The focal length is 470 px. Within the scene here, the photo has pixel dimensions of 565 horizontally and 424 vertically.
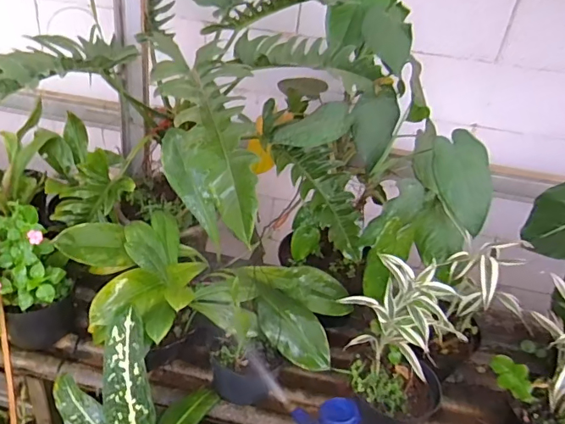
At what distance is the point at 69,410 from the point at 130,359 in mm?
161

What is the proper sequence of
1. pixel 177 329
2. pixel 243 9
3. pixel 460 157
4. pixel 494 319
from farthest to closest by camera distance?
1. pixel 494 319
2. pixel 243 9
3. pixel 177 329
4. pixel 460 157

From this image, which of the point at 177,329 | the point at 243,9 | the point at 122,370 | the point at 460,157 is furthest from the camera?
the point at 243,9

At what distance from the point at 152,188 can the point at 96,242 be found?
31.1 centimetres

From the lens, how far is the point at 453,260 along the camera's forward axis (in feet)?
3.06

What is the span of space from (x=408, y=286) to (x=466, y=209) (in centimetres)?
17.8

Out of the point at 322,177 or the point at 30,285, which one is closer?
the point at 30,285

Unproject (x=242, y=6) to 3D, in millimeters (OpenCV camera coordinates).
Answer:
(-93, -475, 1084)

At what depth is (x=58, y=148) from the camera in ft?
3.87

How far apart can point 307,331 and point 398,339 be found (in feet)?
0.57

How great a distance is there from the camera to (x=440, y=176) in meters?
0.89

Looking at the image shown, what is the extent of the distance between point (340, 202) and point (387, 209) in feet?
0.66

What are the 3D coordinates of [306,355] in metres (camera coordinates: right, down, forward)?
(0.045, 0.280, 0.927)

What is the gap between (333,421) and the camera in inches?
16.41

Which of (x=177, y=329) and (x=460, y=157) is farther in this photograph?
(x=177, y=329)

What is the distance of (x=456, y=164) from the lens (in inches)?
34.25

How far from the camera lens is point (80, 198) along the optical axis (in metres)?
1.10

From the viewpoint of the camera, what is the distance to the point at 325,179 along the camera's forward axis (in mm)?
1037

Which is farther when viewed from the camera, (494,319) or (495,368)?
(494,319)

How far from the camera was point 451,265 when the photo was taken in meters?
0.92

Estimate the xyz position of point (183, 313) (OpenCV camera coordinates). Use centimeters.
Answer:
(-21.2, 21.6, 99.7)

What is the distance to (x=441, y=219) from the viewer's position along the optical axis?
39.75 inches

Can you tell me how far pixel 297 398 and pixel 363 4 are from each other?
884 millimetres
